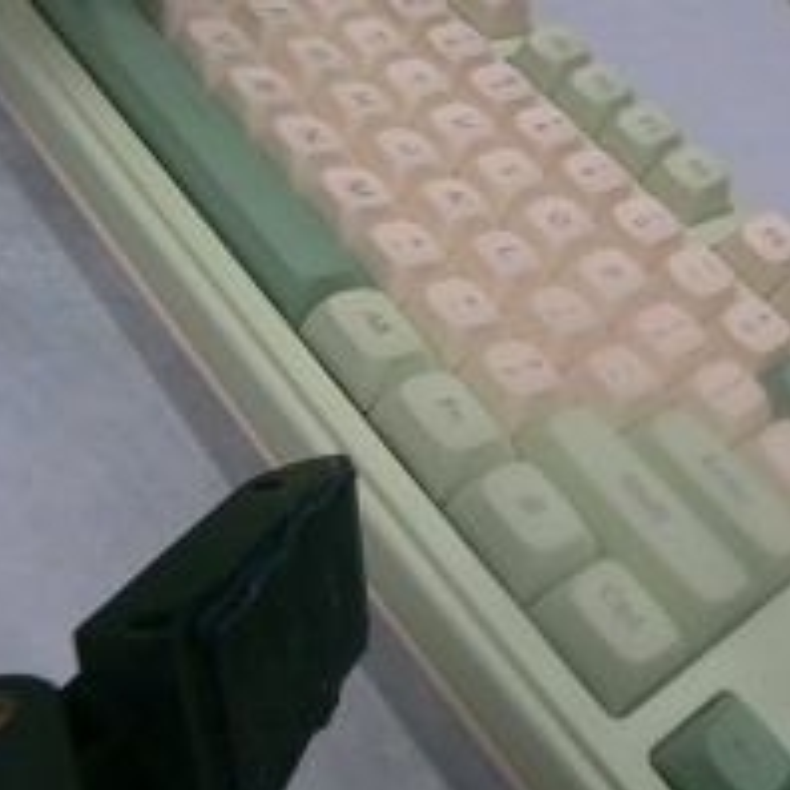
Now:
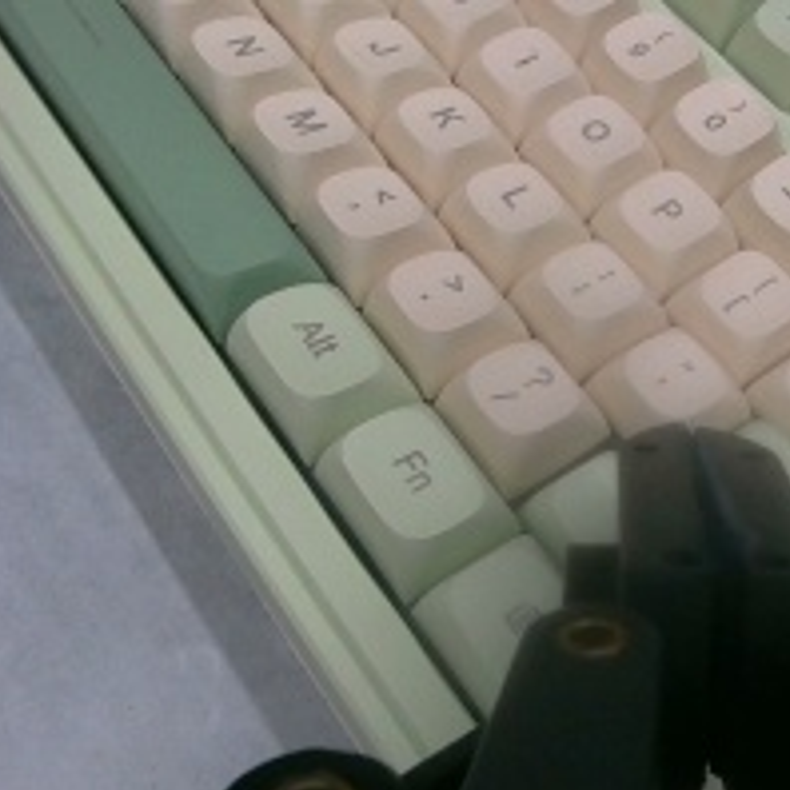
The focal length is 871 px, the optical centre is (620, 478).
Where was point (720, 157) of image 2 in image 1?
[644, 243]
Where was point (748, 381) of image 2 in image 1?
[669, 381]
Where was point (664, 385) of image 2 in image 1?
[615, 376]
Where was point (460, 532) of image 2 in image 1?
[485, 450]
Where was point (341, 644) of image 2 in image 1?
[395, 522]
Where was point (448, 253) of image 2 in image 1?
[464, 281]
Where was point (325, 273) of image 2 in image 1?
[373, 286]
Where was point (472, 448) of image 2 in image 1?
[485, 405]
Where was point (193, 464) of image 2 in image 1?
[280, 402]
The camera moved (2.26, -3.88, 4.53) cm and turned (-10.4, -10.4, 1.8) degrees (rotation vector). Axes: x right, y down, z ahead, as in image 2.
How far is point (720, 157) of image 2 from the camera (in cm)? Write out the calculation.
In image 1: (644, 243)
Lens distortion: small
Corrected for the turn = (644, 243) rotated by (10.4, 10.4, -1.8) degrees = (802, 51)
Parallax in y = 51 - 157 = -106 px
Pixels from centre = 51 - 478 = -427 px
Depth = (focal length * move down - pixels from centre * move ahead) / parallax = (871 * (-3.88) - (-427) * 4.53) / (-106) = (-3379.48 - (-1934.31)) / (-106) = -1445.17 / (-106) = 13.6 cm
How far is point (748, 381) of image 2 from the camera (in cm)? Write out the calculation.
In image 1: (669, 381)
Lens distortion: small
Corrected for the turn = (669, 381) rotated by (10.4, 10.4, -1.8) degrees = (831, 206)
Parallax in y = 206 - 381 = -175 px
Pixels from centre = 206 - 478 = -272 px
Depth = (focal length * move down - pixels from centre * move ahead) / parallax = (871 * (-3.88) - (-272) * 4.53) / (-175) = (-3379.48 - (-1232.16)) / (-175) = -2147.32 / (-175) = 12.3 cm
